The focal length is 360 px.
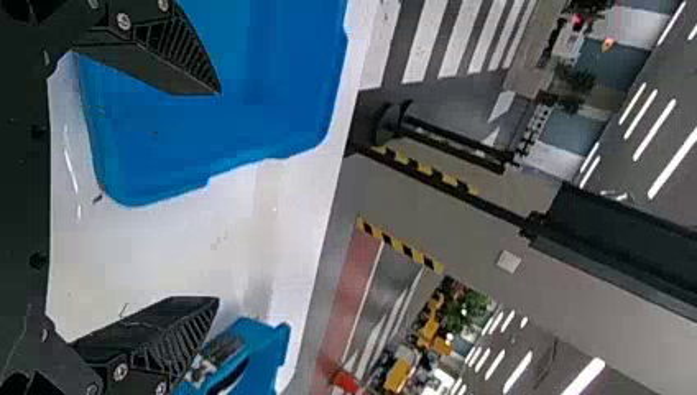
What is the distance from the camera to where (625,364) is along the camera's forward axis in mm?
2146

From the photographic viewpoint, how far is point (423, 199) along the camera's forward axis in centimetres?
255.8

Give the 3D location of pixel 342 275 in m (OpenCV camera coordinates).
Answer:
(-0.058, 0.746, 3.340)

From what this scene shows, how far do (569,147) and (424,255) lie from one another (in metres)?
10.285

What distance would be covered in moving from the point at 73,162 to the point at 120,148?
4.4 cm

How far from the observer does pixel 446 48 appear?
296.2cm

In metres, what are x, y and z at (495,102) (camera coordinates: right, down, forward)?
(2.526, -1.608, 6.105)

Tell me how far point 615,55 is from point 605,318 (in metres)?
10.102

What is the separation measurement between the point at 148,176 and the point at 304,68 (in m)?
0.196

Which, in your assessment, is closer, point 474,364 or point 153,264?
point 153,264

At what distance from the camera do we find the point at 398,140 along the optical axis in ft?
9.228

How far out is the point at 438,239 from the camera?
2.582 metres

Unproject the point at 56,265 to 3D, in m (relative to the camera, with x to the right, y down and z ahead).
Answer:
(-0.241, 0.057, 0.290)

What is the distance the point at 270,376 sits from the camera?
0.617 m

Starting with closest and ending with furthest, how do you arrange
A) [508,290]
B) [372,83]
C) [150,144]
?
1. [150,144]
2. [372,83]
3. [508,290]

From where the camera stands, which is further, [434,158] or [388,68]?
[434,158]

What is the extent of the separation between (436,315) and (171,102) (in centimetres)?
1082.5

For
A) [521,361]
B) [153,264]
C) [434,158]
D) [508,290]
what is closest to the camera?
[153,264]

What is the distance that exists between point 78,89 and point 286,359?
74.3cm

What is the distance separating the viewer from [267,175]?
466 millimetres

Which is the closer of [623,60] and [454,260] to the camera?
[454,260]

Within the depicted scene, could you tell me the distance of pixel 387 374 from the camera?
7727 mm

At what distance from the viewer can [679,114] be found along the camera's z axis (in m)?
5.677
